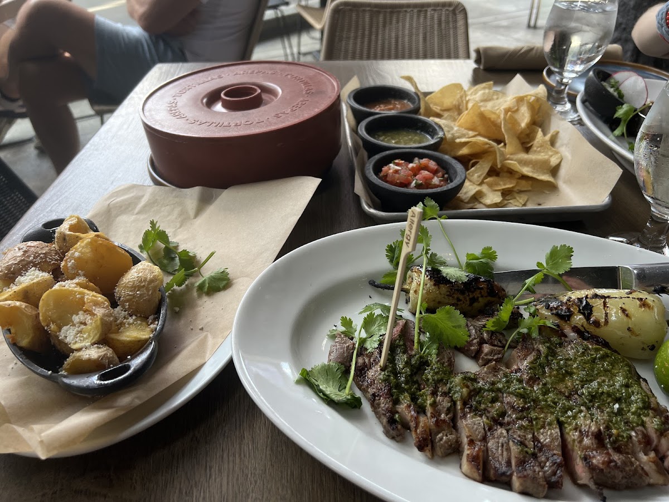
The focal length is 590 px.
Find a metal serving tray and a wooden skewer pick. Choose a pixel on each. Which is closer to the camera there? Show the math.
Metal serving tray: pixel (486, 211), depth ≈ 54.9 cm
Wooden skewer pick: pixel (400, 278), depth ≈ 38.8 cm
Depths: 38.8 < 54.9
Answer: wooden skewer pick
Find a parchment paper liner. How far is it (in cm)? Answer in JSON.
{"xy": [570, 173], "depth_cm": 62.7}
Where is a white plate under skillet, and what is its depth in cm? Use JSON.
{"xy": [153, 405], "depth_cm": 37.7}
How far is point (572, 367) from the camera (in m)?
0.401
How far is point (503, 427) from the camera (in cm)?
37.1
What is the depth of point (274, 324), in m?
0.423
